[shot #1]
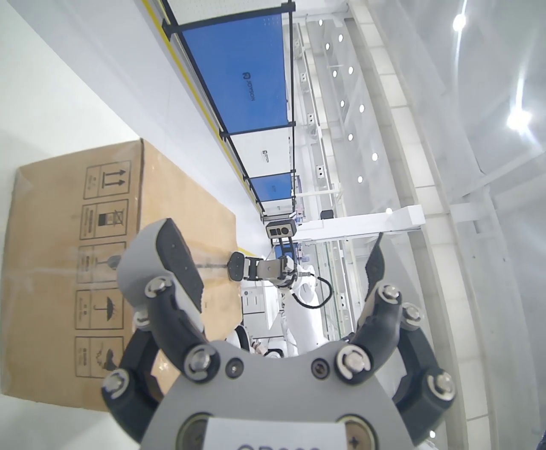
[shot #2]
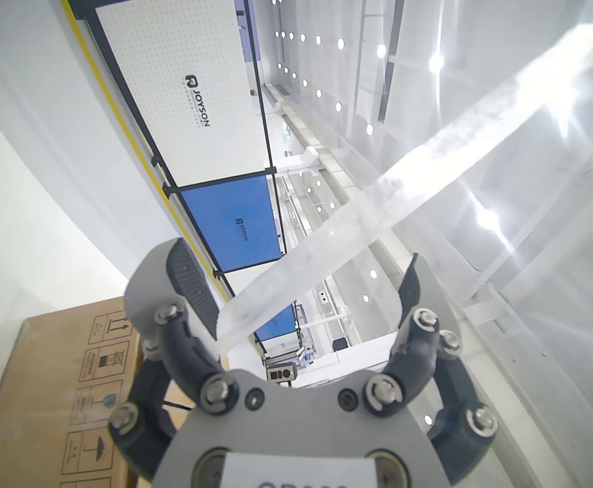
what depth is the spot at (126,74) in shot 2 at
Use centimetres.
159.1
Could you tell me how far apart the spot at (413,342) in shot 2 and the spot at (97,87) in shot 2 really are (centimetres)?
231.1
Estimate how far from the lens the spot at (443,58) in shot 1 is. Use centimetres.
387.9
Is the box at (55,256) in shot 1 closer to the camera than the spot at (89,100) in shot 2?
yep
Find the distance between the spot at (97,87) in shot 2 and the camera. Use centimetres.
143.5
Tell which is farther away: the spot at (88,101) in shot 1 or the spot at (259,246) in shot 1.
spot at (259,246) in shot 1
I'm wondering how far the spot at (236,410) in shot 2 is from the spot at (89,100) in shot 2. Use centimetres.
211.8
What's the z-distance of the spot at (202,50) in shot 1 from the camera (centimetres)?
193.7
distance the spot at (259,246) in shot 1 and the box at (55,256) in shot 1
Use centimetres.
511.3
